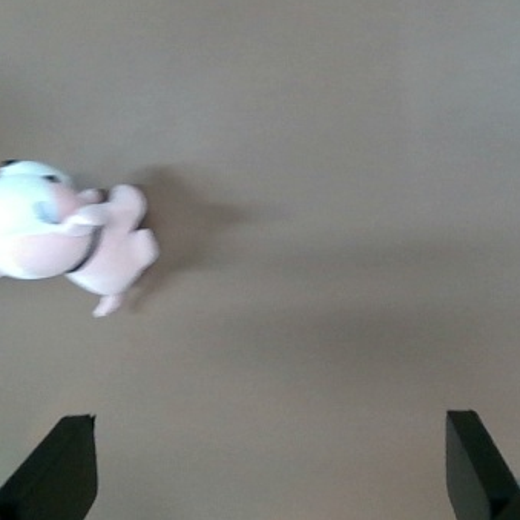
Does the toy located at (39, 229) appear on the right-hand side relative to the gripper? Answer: no
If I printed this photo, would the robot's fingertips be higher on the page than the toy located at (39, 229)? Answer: no
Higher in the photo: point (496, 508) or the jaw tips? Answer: the jaw tips
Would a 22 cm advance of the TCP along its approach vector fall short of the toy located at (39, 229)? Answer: yes
